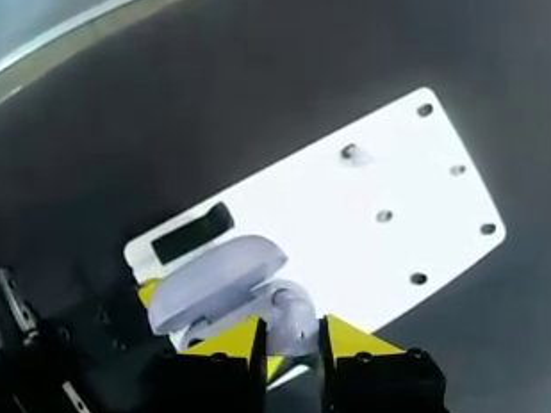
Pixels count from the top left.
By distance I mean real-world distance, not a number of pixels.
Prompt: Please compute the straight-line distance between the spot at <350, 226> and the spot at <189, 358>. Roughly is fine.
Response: They're about 0.21 metres apart.

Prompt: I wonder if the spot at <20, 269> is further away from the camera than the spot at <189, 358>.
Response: yes

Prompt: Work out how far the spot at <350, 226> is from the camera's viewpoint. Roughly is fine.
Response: About 0.29 metres from the camera.

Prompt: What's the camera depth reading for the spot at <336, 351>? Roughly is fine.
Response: About 0.09 metres.

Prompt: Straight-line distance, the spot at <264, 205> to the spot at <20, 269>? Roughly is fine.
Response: It comes to 0.23 metres.

